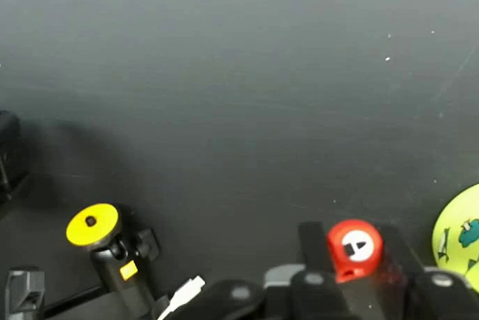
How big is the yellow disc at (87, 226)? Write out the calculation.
Real size ≈ 3.4 cm
Endpoints: (66, 237), (117, 211)
Apparent size = √((117 − 66)² + (237 − 211)²) = 57 px
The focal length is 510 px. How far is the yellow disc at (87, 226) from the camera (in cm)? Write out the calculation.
Depth = focal length × real size / apparent size = 510 × 3.4 / 57 = 30.4 cm
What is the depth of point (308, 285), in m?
0.126
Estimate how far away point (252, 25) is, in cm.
29.9
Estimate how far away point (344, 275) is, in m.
0.165
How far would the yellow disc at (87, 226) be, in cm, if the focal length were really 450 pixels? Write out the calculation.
Depth = focal length × real size / apparent size = 450 × 3.4 / 57 = 26.8 cm
